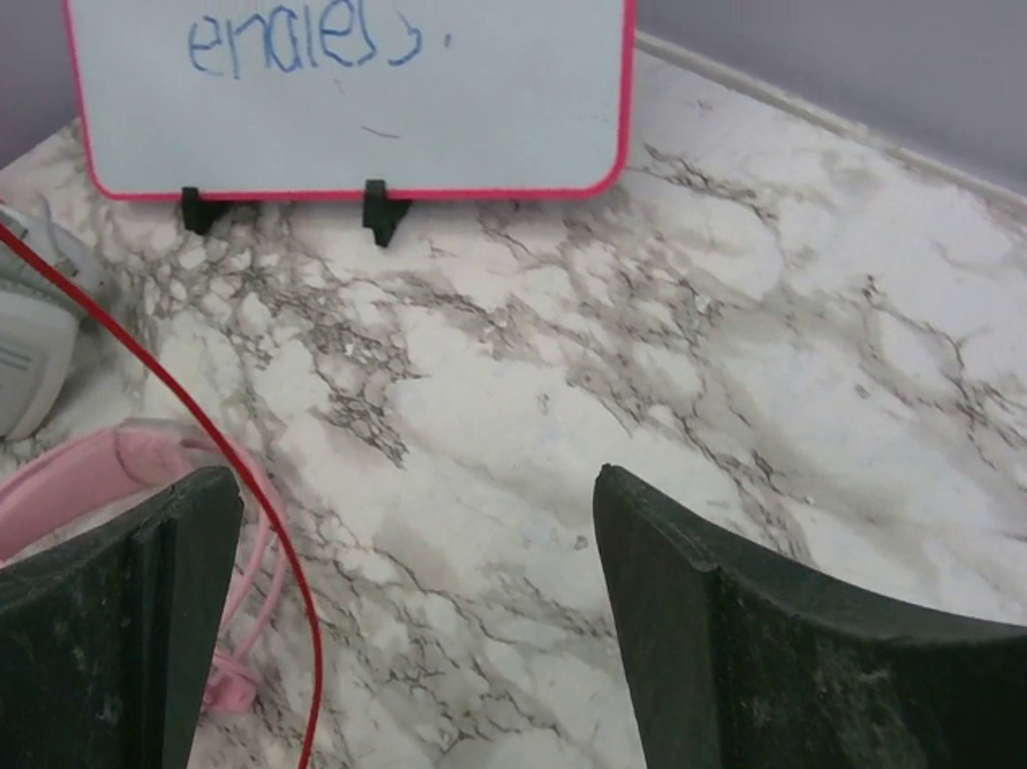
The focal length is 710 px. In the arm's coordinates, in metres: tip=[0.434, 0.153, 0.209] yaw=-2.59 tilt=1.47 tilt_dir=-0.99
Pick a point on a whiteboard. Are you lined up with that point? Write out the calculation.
Whiteboard: pixel (259, 97)
Going straight down, the gripper lands at: (534, 678)
Error right in the picture: about -0.146 m
Error up in the picture: about 0.362 m
Picture right, in the arm's axes = (cos(yaw), sin(yaw)) = (cos(-2.59), sin(-2.59)) = (-0.852, -0.524)
Picture up, in the arm's axes = (-sin(yaw), cos(yaw)) = (0.524, -0.852)
Move = error right * picture right + error up * picture up = -0.146 * (-0.852, -0.524) + 0.362 * (0.524, -0.852) = (0.314, -0.232) m
Goal = tip + move = (0.434, 0.153) + (0.314, -0.232) = (0.748, -0.079) m
Length of the move = sqrt(0.314^2 + (-0.232)^2) = 0.390 m
Lined up (within 0.02 m)? 0.390 >= 0.02, so no
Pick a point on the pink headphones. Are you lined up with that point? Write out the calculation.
Pink headphones: pixel (140, 454)
Going straight down, the gripper lands at: (534, 678)
Error right in the picture: about -0.205 m
Error up in the picture: about 0.121 m
Picture right, in the arm's axes = (cos(yaw), sin(yaw)) = (cos(-2.59), sin(-2.59)) = (-0.852, -0.524)
Picture up, in the arm's axes = (-sin(yaw), cos(yaw)) = (0.524, -0.852)
Move = error right * picture right + error up * picture up = -0.205 * (-0.852, -0.524) + 0.121 * (0.524, -0.852) = (0.238, 0.004) m
Goal = tip + move = (0.434, 0.153) + (0.238, 0.004) = (0.672, 0.157) m
Length of the move = sqrt(0.238^2 + 0.004^2) = 0.238 m
Lined up (within 0.02 m)? 0.238 >= 0.02, so no
